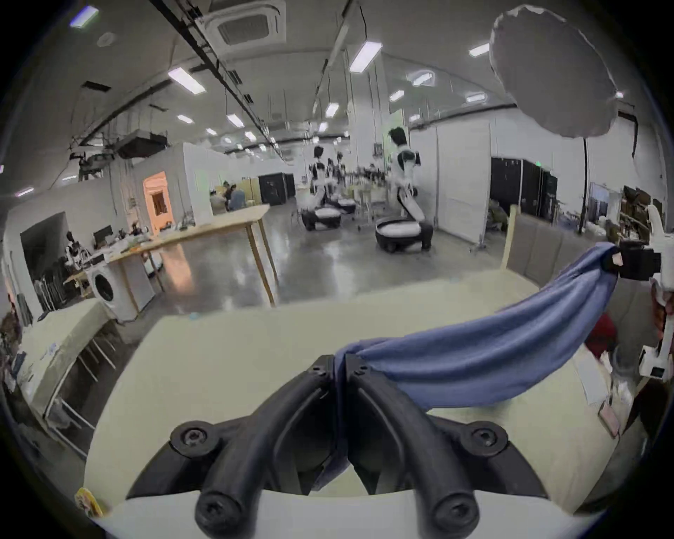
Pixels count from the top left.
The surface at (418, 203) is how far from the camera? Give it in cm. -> 343.4 centimeters.
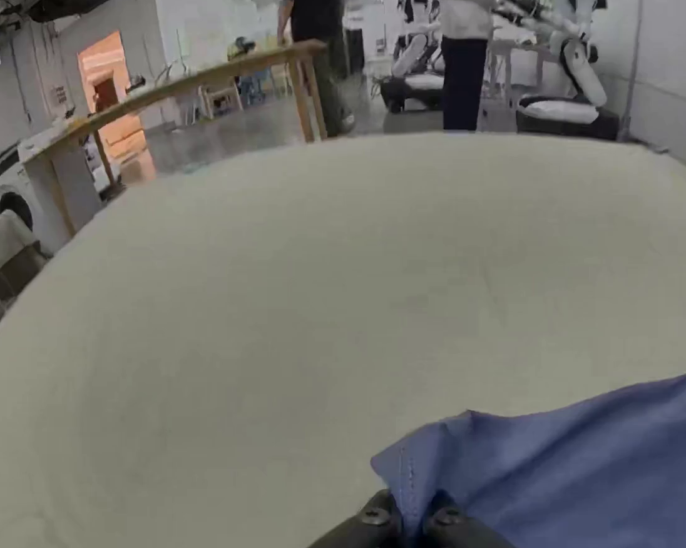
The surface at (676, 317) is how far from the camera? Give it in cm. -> 24.0 centimeters.
